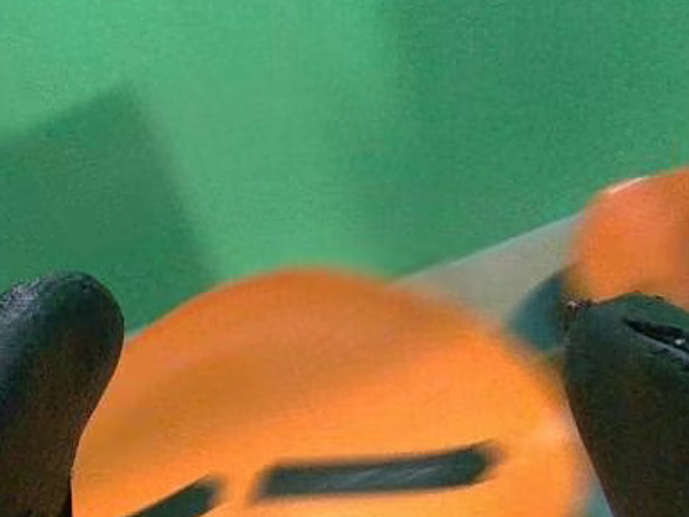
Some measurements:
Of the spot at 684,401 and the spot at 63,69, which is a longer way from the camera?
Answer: spot at 63,69
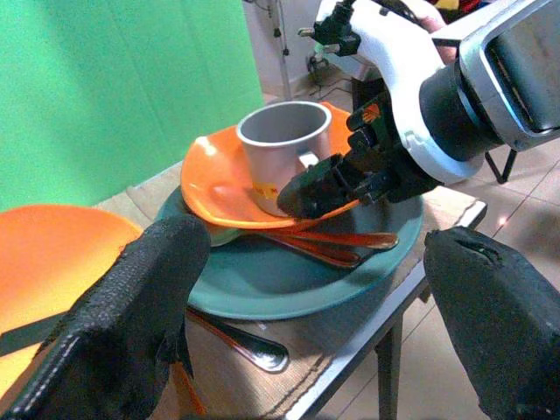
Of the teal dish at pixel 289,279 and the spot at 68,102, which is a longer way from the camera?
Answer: spot at 68,102
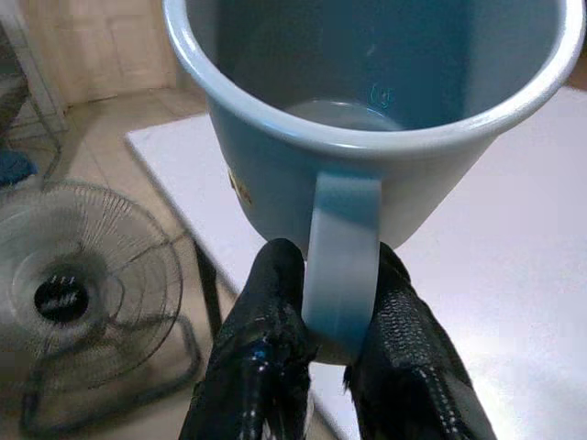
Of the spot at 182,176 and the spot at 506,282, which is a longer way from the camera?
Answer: spot at 182,176
